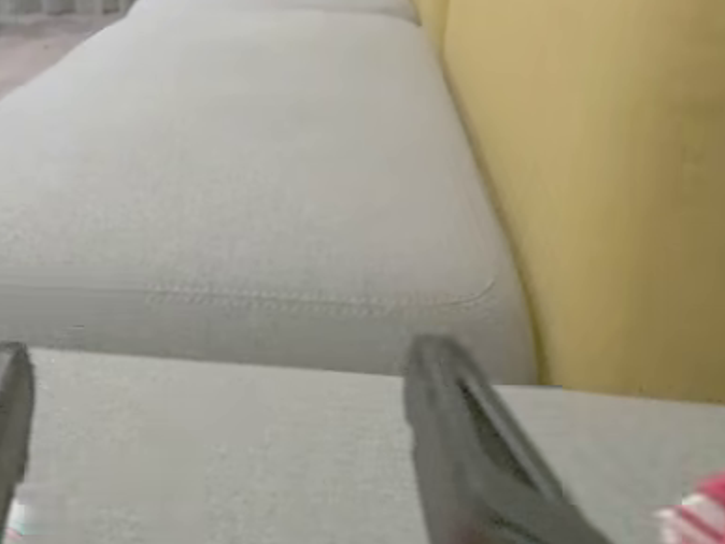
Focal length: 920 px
Between the spot at pixel 370,258 and the spot at pixel 68,92, the nearer to the camera turns out to be the spot at pixel 370,258.
The range from the camera to the spot at pixel 60,300 is 24.3 inches.
The depth of the spot at pixel 550,382 is 26.8 inches.
Looking through the camera, the spot at pixel 694,161 is about 21.3 inches away.
